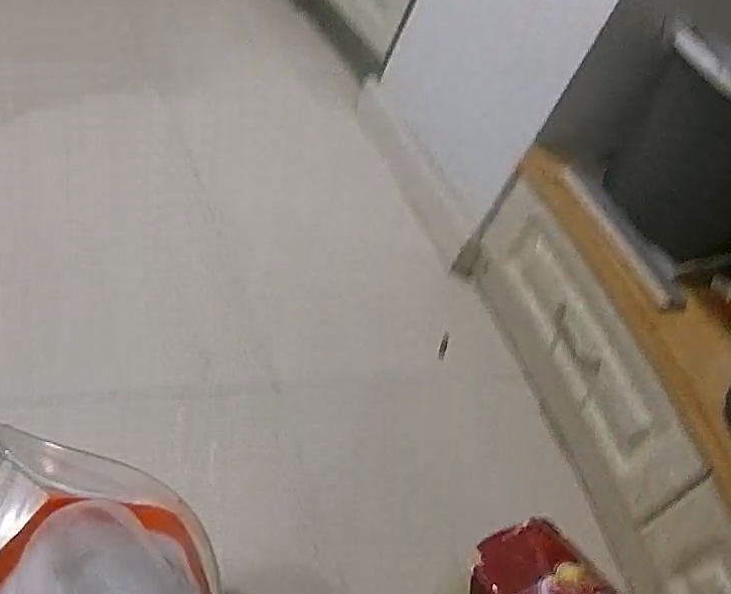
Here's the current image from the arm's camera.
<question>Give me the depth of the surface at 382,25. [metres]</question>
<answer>Approximately 1.457 metres.</answer>
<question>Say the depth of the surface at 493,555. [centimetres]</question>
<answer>Approximately 23.5 centimetres.</answer>
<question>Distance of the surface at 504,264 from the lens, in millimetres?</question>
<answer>Approximately 1134 millimetres.</answer>
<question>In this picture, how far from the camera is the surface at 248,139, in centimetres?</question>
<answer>Approximately 125.6 centimetres.</answer>
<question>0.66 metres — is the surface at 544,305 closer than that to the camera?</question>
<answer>No.</answer>
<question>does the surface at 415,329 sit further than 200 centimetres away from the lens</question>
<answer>No.</answer>
